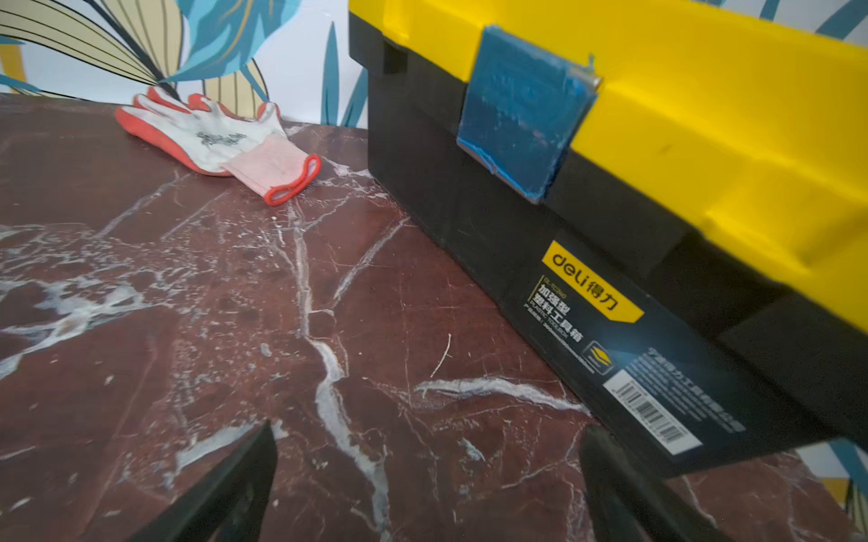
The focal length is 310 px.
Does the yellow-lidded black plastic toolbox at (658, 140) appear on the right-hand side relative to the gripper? yes
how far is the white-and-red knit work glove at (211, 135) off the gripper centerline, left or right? Looks like 218 mm left.
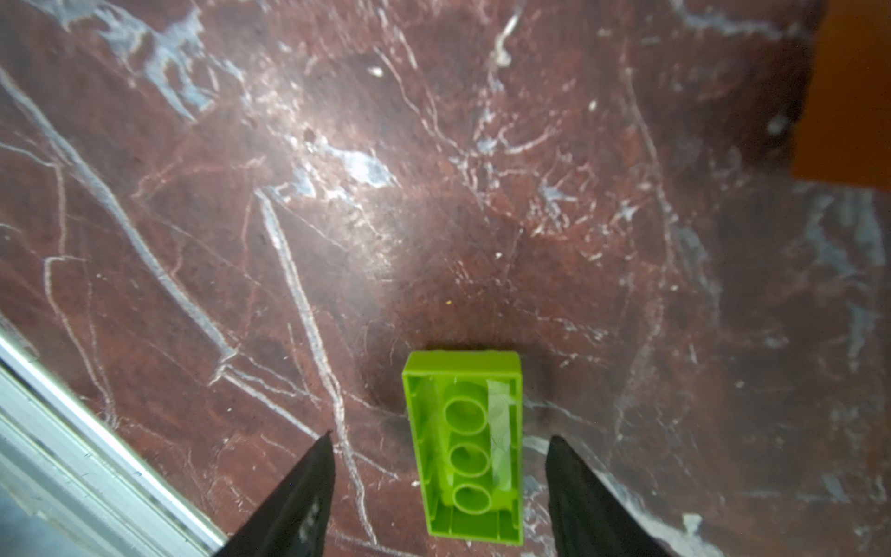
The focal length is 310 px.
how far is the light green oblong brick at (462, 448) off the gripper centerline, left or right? Looks like 7 mm right.
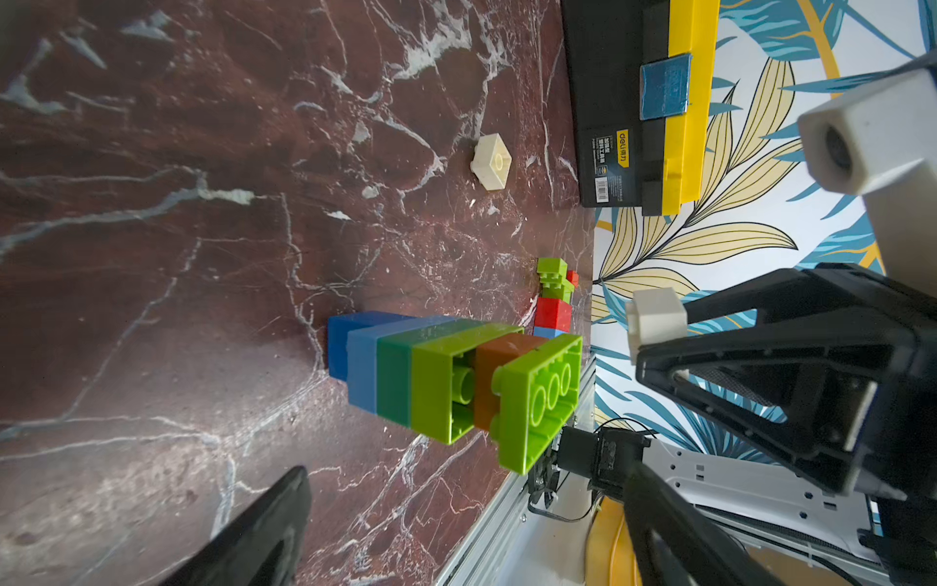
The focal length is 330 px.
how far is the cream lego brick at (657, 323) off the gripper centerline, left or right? Looks like 85 mm right.
